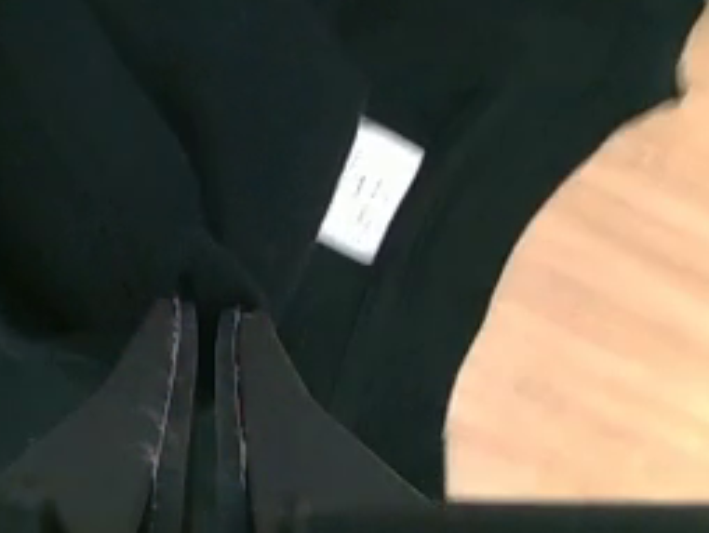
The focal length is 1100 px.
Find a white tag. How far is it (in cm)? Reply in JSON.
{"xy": [369, 191], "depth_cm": 28.0}
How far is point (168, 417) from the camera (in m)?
0.099
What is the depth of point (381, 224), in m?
0.282
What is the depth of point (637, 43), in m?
0.278
